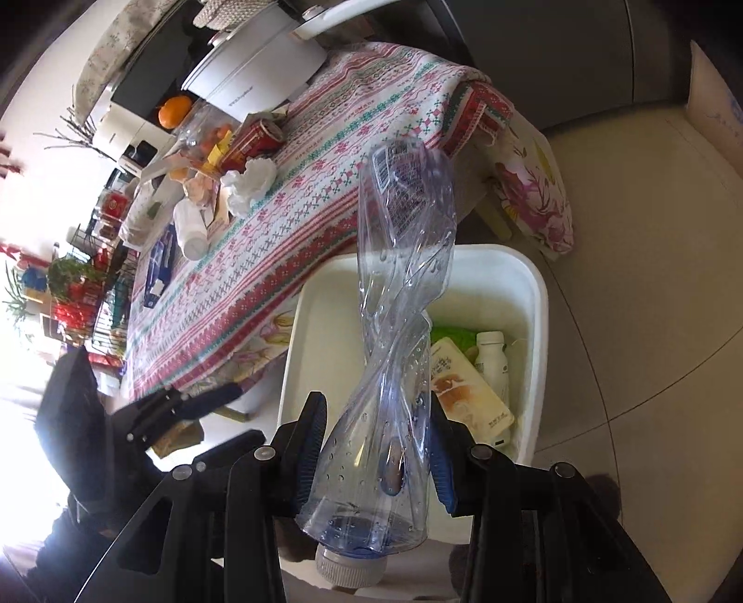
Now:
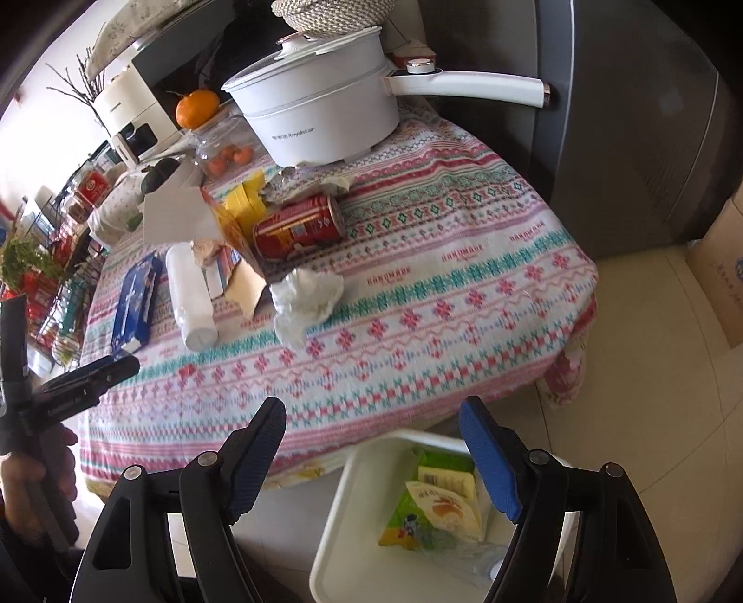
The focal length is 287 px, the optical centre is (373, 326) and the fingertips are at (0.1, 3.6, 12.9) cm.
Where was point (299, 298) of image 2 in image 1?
[239, 179]
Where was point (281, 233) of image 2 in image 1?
[237, 156]
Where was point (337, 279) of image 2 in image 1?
[267, 161]
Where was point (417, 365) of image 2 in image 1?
[319, 187]
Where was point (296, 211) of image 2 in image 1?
[242, 138]
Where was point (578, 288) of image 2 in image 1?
[442, 81]
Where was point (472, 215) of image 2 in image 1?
[369, 87]
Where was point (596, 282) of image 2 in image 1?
[462, 72]
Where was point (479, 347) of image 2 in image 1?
[360, 152]
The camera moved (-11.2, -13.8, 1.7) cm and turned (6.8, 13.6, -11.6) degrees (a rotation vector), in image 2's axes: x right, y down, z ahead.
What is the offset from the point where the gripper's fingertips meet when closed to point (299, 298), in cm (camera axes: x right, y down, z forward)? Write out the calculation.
In image 1: (239, 179)
Lens distortion: too large to triangulate
Depth ≈ 21.4 cm
Right of the camera ≈ -5.7 cm
Down from the camera ≈ -2.1 cm
From the fingertips = (right, down, depth) - fingertips = (-5.7, -2.1, 21.4) - (0.1, 3.6, 12.9) = (-5.8, -5.7, 8.5) cm
Would closing now pinch that exact spot? no
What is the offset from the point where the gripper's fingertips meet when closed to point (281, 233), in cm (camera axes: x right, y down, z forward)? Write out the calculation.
In image 1: (237, 156)
Lens distortion: too large to triangulate
Depth ≈ 25.5 cm
Right of the camera ≈ -8.8 cm
Down from the camera ≈ -8.9 cm
From the fingertips = (right, down, depth) - fingertips = (-8.8, -8.9, 25.5) - (0.1, 3.6, 12.9) = (-8.9, -12.5, 12.6) cm
Would closing now pinch that exact spot? no
